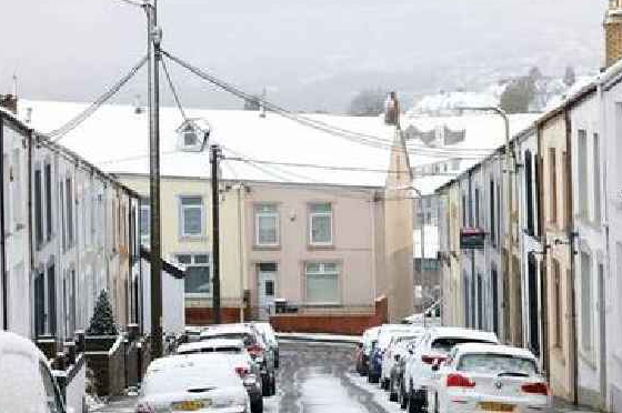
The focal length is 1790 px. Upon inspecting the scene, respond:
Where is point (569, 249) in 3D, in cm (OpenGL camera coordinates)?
(548, -91, -3802)

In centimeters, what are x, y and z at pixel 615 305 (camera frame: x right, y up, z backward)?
(550, -179, -3229)

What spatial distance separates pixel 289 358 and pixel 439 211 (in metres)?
9.12

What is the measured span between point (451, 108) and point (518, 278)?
42.9 feet

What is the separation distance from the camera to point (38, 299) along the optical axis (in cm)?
4133

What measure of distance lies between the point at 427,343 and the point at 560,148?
6.64 m

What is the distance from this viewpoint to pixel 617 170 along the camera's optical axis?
106 feet

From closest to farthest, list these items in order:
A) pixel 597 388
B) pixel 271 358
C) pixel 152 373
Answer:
pixel 152 373 < pixel 597 388 < pixel 271 358

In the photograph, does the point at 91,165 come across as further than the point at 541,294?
Yes

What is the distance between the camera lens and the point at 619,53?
36718mm

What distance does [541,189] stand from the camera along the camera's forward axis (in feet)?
139

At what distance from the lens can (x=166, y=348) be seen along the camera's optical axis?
189 ft

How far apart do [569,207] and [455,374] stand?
10.9m

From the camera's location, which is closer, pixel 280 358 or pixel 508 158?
pixel 508 158

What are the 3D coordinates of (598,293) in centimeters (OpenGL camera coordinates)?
(552, -168, -3444)

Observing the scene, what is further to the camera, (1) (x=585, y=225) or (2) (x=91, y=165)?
(2) (x=91, y=165)

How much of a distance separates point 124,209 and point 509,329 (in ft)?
68.5

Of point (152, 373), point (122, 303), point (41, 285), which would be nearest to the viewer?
point (152, 373)

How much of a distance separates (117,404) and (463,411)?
13358 mm

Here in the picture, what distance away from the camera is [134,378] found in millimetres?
48924

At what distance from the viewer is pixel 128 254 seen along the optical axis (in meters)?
65.7

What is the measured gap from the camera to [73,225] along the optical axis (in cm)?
4891

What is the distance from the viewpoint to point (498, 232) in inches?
2059
